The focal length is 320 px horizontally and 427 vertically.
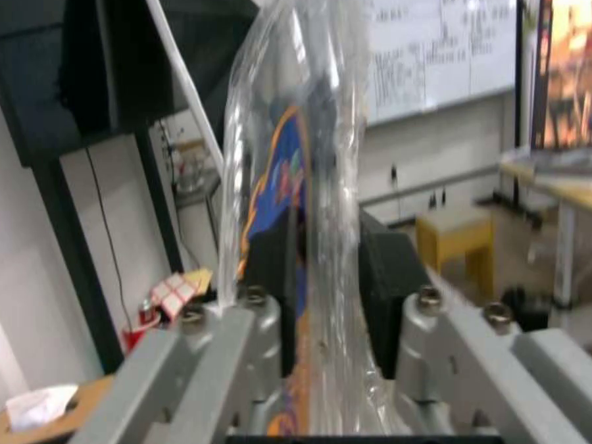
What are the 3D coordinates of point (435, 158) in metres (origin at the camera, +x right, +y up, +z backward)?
(1.292, 0.444, -2.945)

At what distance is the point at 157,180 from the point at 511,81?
9.097 feet

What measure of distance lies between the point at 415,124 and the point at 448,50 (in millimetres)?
537

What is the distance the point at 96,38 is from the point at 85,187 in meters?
0.31

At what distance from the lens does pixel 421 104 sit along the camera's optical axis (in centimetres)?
256.0

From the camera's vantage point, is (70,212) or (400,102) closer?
(70,212)

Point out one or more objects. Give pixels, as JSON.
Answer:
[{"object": "container", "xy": [296, 177]}]

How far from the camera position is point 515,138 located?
280.8cm

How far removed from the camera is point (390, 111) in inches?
100.58

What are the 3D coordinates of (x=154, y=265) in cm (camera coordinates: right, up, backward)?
(-55.0, -12.7, -123.5)

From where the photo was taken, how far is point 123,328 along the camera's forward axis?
1025 mm

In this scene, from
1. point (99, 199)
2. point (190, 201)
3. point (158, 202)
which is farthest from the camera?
point (190, 201)

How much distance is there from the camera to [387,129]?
9.313 ft

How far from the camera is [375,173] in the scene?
2.96 meters

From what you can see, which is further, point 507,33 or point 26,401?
point 507,33

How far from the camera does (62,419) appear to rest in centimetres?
56.0

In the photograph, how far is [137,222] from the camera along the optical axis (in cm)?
114.4

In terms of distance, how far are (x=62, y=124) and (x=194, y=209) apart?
39.20 inches
